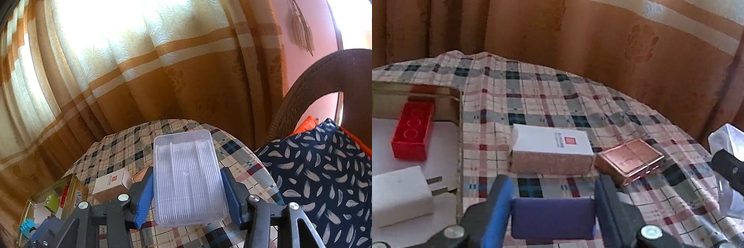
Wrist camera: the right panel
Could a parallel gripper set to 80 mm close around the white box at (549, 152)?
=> yes
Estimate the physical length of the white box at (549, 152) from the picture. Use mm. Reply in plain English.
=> Somewhere around 79 mm.
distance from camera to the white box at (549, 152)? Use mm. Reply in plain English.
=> The white box at (549, 152) sits about 237 mm away.
